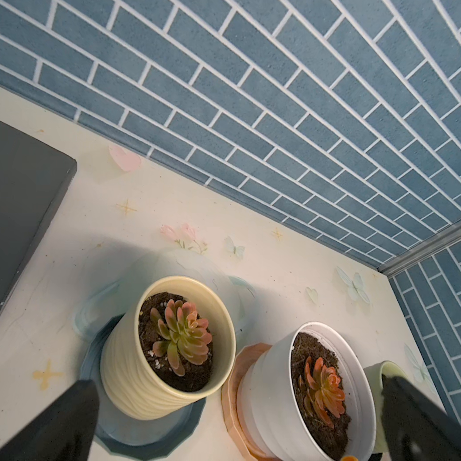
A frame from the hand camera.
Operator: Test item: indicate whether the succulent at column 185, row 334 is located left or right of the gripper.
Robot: left
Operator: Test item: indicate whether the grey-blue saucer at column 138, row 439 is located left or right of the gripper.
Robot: left
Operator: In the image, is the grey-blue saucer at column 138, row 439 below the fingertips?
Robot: yes
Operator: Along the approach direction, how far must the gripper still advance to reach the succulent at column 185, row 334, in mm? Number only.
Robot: 133
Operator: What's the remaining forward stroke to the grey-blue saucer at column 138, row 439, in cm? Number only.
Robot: 10.0
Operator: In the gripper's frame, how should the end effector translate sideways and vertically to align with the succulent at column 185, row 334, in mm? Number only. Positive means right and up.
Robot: (-51, -130)
